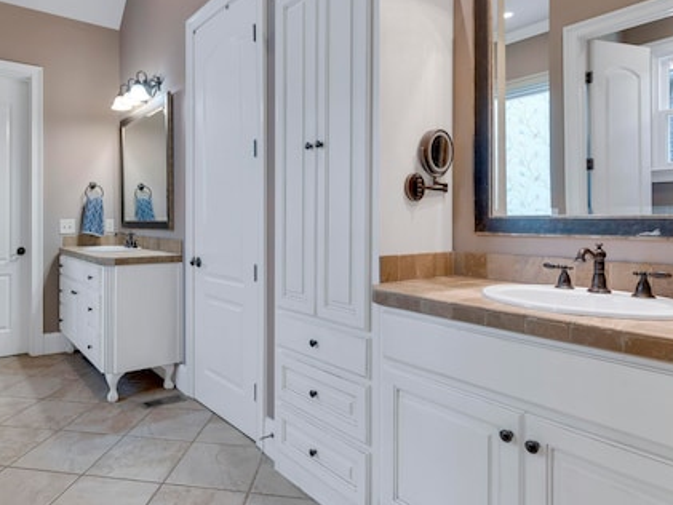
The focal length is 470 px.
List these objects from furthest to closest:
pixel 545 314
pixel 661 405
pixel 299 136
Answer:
pixel 299 136
pixel 545 314
pixel 661 405

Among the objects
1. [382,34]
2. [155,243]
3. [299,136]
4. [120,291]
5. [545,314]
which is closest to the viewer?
[545,314]

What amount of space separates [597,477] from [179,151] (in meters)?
2.70

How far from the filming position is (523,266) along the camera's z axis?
68.1 inches

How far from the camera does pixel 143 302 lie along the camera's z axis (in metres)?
2.77

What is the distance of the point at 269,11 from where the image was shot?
2.20 metres

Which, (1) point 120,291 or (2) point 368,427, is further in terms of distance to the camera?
(1) point 120,291

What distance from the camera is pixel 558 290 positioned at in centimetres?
152

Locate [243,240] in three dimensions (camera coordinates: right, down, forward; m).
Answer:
(-0.48, -0.06, 2.35)

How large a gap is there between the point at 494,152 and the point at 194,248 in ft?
5.73

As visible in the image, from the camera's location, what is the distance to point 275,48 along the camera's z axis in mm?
2015

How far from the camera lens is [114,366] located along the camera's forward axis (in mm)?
2674

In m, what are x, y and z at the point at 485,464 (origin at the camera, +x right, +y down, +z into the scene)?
(0.37, 0.54, 1.28)

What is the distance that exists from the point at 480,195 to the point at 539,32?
588mm

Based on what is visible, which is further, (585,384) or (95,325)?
(95,325)

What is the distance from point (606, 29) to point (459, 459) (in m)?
1.39

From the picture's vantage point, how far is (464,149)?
6.14ft

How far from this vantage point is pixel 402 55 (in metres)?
1.66

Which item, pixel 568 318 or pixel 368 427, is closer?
pixel 568 318

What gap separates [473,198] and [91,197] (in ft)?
10.4

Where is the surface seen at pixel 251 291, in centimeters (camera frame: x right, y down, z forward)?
(-43, 19, 230)

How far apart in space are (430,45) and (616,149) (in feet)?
2.32

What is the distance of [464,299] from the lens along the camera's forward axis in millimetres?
1356
